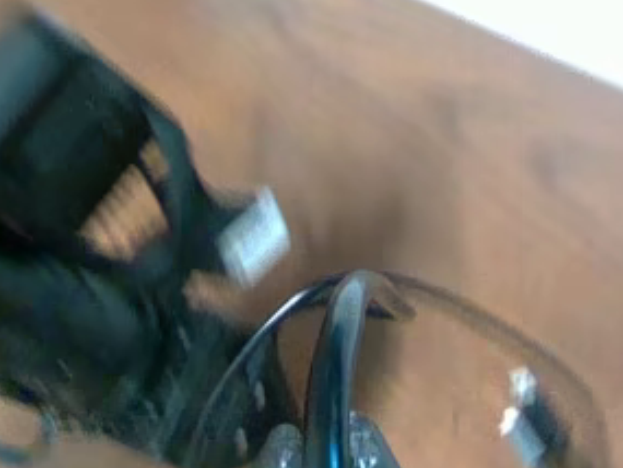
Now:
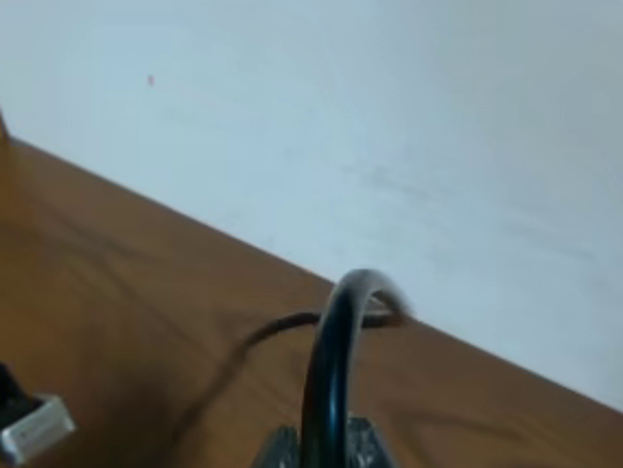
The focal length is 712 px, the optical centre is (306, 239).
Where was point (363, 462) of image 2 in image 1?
on the gripper
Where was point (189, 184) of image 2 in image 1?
out of view
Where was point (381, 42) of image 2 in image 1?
out of view
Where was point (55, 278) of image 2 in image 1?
[224, 39]
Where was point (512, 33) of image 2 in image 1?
out of view
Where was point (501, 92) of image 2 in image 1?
out of view
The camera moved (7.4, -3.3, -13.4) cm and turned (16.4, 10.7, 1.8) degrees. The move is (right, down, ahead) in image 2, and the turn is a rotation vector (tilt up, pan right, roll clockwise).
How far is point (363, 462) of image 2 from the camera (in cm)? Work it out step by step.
Match in image 1: it moves with the camera, so can't triangulate
Depth by eye ≈ 8.3 cm
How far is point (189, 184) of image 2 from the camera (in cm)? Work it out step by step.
Match in image 1: out of view, so can't triangulate
Depth by eye ≈ 78.2 cm
